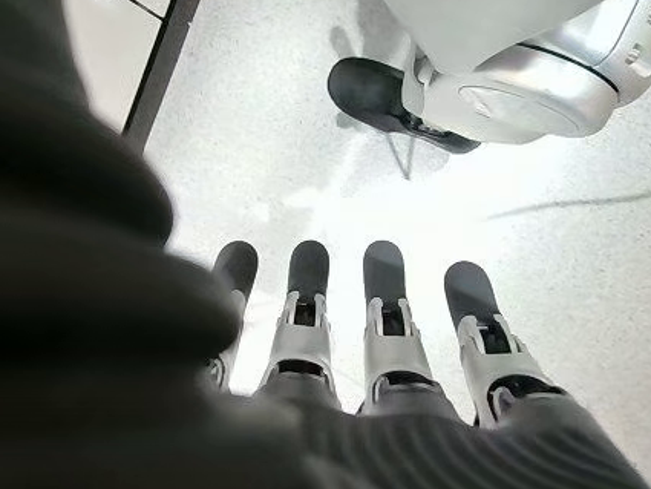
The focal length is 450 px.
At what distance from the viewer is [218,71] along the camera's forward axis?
574 millimetres

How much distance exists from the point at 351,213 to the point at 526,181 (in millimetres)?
213

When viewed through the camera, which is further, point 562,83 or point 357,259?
point 357,259

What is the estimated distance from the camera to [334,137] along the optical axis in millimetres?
577

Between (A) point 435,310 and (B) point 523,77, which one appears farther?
(A) point 435,310

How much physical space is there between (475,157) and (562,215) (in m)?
0.125

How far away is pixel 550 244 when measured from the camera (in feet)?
1.873

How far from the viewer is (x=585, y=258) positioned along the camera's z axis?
0.567m

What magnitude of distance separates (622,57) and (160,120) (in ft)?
1.690

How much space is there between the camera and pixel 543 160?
55.7 cm

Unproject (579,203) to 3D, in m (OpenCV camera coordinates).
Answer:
(0.302, -0.049, 0.558)

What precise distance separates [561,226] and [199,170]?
18.05 inches

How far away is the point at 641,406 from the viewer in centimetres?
58.1

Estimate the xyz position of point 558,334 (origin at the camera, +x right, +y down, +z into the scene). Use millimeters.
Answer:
(291, 114, 584)

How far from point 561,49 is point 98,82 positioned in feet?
1.306

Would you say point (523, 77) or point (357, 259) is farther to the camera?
point (357, 259)

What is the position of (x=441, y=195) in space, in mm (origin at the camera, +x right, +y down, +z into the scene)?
(145, -61, 577)

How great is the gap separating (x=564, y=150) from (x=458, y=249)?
0.540 feet

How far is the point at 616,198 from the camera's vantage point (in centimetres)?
55.1

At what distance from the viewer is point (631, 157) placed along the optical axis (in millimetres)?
541

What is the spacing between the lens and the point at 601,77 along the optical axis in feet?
0.783
